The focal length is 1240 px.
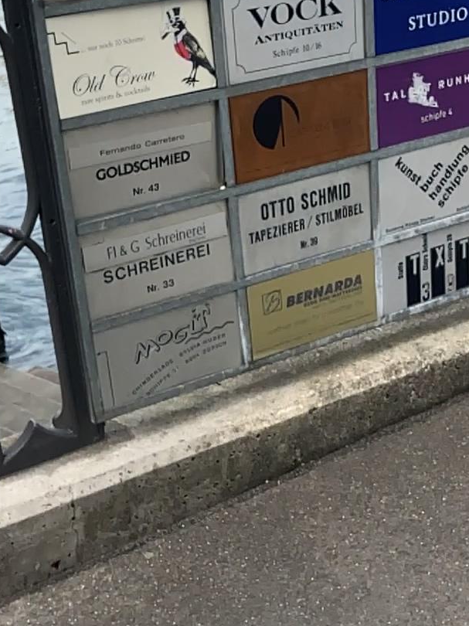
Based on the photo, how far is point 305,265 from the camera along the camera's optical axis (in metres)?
2.64

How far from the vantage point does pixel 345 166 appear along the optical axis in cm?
262

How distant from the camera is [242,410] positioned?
268 centimetres

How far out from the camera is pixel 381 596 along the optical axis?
7.60 ft

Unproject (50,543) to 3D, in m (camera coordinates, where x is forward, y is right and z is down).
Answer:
(2.48, -0.36, 0.45)

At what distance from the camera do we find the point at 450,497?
2.57 meters

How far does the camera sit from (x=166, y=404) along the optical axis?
2.58m

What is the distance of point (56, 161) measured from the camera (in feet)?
7.50

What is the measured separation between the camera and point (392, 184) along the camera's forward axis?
8.83 ft

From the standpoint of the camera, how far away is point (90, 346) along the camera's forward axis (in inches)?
94.7
